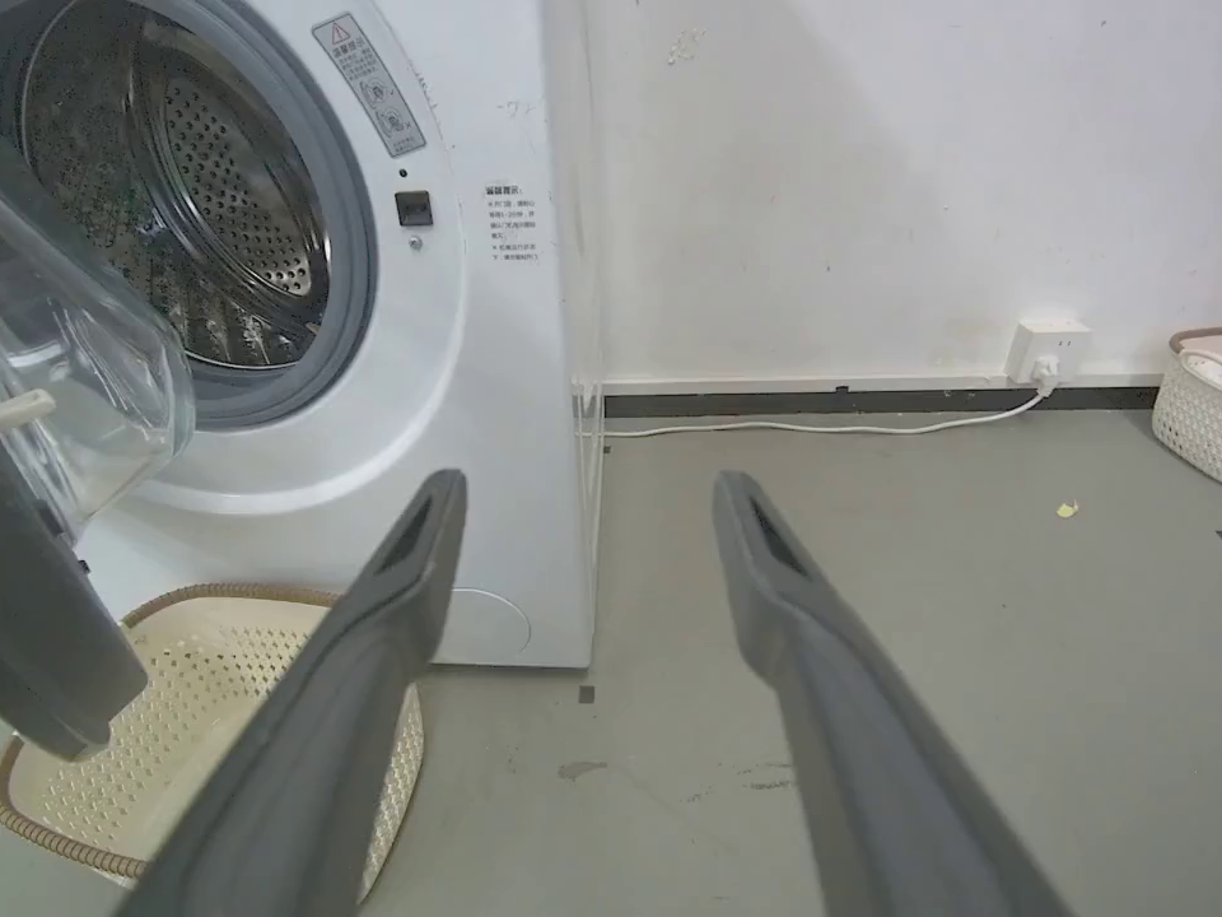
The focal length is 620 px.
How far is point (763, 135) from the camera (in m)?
0.825
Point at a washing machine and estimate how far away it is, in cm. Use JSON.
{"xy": [313, 157], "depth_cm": 39.5}
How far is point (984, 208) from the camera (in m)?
0.859
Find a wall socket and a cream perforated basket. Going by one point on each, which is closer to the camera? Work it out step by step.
Wall socket: pixel (1049, 339), depth: about 93.1 cm
Cream perforated basket: pixel (217, 634), depth: about 61.5 cm
Comparison: 61.5 < 93.1
Closer: cream perforated basket
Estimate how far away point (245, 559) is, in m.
0.589
